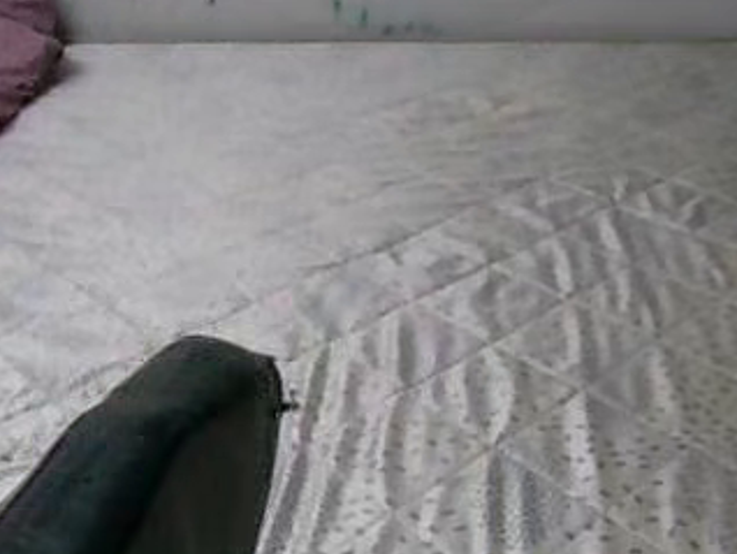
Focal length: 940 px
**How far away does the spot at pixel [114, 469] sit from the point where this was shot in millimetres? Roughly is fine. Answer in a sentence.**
From the viewpoint of this photo, the spot at pixel [114, 469] is 72mm away.

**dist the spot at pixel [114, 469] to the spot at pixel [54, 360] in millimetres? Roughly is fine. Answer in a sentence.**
The direct distance between the spot at pixel [114, 469] and the spot at pixel [54, 360] works out to 766mm.

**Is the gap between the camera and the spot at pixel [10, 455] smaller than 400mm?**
no

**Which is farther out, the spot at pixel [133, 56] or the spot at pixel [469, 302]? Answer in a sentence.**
Comparing the spot at pixel [133, 56] with the spot at pixel [469, 302], the object at greater depth is the spot at pixel [133, 56].

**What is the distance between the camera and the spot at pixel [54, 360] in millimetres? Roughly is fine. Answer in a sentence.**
The distance between the lens and the spot at pixel [54, 360] is 801mm.

